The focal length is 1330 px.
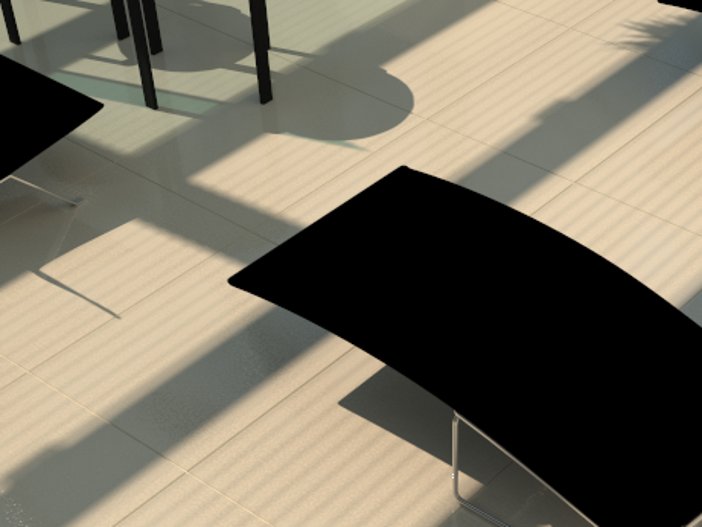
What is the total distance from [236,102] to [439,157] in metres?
1.04

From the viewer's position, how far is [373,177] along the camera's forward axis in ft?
19.3

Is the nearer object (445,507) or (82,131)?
(445,507)

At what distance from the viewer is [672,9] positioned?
706 centimetres

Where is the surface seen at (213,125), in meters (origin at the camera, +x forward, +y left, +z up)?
(6.29, 0.61, 0.60)

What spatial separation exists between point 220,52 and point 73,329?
216 cm

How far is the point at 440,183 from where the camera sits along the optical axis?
4.99 metres

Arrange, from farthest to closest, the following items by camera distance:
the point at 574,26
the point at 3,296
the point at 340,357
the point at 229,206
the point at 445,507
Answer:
the point at 574,26
the point at 229,206
the point at 3,296
the point at 340,357
the point at 445,507

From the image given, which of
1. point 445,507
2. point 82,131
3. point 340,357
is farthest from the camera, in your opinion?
point 82,131

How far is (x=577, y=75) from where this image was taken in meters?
6.55

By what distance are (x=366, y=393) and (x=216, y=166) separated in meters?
1.64

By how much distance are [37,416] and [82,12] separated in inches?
120

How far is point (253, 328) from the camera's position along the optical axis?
200 inches

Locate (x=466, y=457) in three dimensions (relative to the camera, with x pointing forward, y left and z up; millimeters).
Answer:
(4459, -388, -650)

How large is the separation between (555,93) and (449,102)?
499 millimetres

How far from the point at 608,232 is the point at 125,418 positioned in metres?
2.11

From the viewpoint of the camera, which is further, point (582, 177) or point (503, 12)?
point (503, 12)

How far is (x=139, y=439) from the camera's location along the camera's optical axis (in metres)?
4.61

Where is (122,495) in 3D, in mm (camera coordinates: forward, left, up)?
(4394, 755, -762)

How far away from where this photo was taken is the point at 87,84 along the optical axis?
6.63 m

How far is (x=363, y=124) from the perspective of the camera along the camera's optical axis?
6255 millimetres

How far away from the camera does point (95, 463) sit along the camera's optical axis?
453 cm

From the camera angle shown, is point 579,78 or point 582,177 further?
point 579,78
